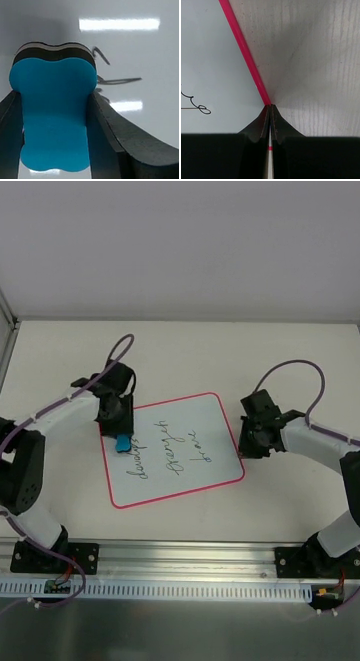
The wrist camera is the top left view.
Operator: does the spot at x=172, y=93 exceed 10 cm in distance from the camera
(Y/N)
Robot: Y
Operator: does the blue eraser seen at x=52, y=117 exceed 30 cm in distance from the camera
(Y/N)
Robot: N
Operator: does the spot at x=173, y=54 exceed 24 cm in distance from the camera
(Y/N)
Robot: N
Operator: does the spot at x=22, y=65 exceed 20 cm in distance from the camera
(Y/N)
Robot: N
